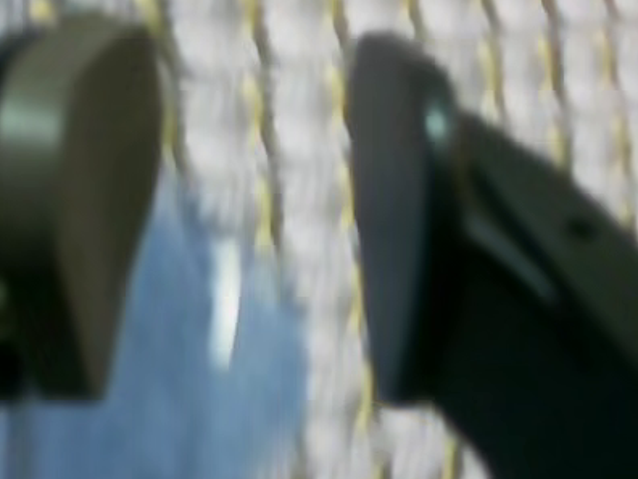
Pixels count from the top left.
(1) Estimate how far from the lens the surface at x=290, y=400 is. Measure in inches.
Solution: 8.5 inches
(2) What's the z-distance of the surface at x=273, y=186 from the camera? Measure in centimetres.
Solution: 24.5 centimetres
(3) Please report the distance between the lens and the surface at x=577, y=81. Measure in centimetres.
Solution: 29.4 centimetres
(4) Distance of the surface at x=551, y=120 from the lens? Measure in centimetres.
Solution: 29.0 centimetres
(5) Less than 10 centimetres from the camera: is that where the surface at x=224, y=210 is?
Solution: Nope
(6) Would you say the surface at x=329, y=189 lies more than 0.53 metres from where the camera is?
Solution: Nope
